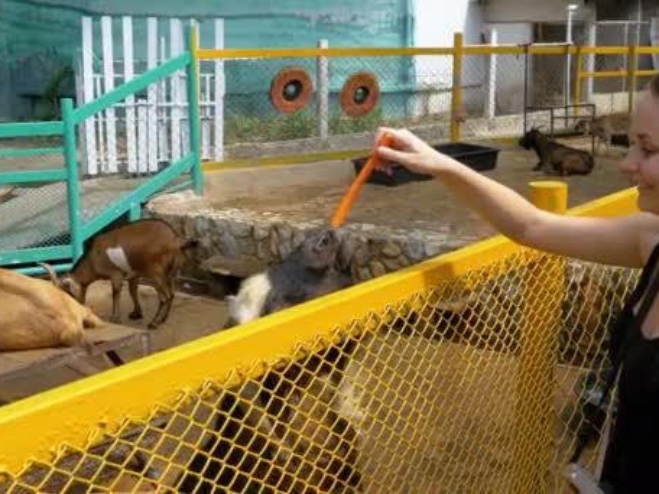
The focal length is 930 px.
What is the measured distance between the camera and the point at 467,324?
217 centimetres

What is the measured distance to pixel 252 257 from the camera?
304 inches

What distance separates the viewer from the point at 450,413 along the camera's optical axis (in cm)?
305

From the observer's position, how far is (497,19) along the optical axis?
1569 cm

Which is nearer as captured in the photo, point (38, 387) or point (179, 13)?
point (38, 387)

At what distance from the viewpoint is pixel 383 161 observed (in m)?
2.01

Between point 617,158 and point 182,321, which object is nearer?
point 182,321

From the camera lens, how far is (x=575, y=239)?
191 cm

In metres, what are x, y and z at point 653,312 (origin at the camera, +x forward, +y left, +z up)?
(1.53, -0.54, -0.11)

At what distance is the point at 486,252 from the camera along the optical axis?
82.7 inches

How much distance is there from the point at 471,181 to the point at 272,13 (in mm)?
12573

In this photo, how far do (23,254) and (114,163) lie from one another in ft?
6.85

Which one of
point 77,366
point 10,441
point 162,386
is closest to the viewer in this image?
point 10,441

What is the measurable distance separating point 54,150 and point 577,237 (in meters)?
6.19

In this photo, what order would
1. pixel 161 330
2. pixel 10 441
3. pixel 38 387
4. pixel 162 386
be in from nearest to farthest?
pixel 10 441, pixel 162 386, pixel 38 387, pixel 161 330

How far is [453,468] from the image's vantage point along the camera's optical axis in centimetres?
326

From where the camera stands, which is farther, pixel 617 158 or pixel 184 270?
pixel 617 158

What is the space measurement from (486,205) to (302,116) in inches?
445

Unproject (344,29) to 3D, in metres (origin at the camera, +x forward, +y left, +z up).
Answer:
(14.84, -0.24, 3.47)

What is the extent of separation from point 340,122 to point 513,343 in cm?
1129

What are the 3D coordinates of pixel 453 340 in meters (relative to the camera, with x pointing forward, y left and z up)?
(2.37, -0.32, -0.24)

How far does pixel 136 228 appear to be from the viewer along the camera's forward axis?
6926 mm

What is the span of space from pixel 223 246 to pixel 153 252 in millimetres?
1226
